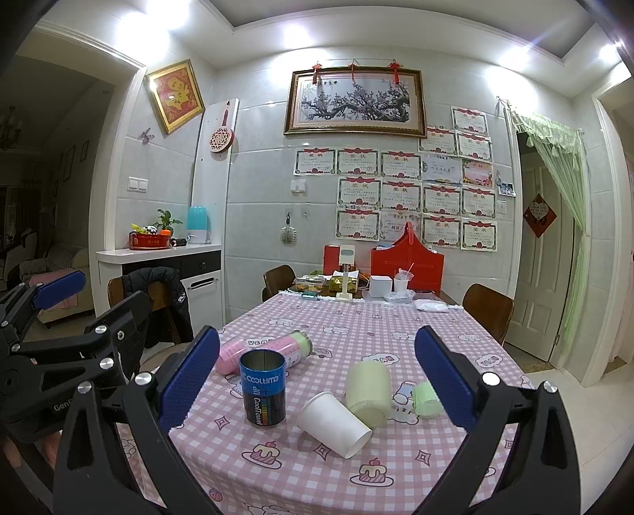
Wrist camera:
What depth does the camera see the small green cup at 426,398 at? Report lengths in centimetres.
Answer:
31.3 centimetres, roughly.
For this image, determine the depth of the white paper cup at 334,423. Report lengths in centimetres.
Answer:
Approximately 26.5 centimetres.
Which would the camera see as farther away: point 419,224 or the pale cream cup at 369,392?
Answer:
I'd go with point 419,224.
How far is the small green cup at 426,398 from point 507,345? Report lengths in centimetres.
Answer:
approx 244.6 centimetres
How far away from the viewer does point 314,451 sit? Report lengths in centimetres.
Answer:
About 26.1 centimetres.
